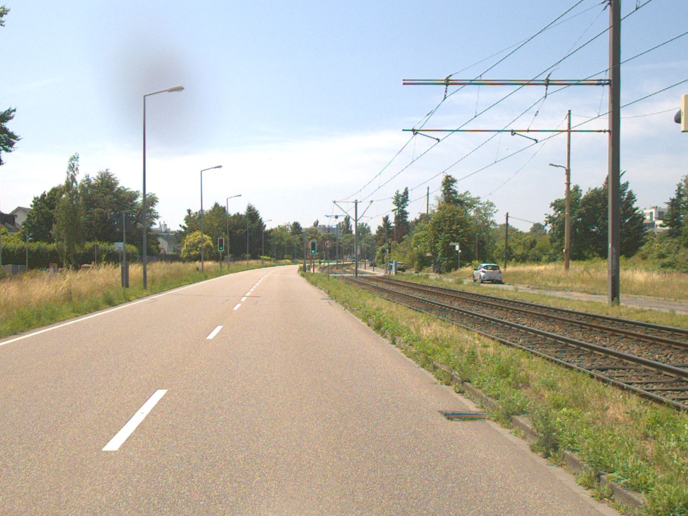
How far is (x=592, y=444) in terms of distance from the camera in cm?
604

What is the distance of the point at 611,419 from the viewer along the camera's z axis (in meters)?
7.36

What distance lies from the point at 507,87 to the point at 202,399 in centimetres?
2182

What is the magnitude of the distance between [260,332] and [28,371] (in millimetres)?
6899

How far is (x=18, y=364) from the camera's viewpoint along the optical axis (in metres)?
11.6

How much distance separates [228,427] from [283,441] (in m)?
0.72

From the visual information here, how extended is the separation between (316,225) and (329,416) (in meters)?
43.0

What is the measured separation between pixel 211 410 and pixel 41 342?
7.84 metres

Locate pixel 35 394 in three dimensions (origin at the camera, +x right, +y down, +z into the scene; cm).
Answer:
(-347, 147, 892)

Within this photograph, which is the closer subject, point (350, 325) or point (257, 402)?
point (257, 402)

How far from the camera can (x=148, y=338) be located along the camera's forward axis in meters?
15.7

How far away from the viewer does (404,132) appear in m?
27.5

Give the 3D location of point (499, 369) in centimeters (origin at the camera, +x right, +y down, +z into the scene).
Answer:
(182, 124, 957)

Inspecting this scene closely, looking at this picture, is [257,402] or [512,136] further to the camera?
[512,136]

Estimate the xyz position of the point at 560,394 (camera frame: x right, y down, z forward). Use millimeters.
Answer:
(2093, 1259, 7919)

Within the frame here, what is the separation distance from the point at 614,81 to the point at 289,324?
48.9ft

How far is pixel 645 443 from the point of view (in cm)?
606

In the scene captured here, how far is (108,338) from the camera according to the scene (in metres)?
15.5

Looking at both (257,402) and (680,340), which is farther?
(680,340)

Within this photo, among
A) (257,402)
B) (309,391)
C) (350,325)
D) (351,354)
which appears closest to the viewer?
(257,402)

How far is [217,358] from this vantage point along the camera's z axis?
40.9 ft

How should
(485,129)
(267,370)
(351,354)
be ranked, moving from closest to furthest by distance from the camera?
(267,370) < (351,354) < (485,129)

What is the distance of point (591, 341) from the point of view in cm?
1878
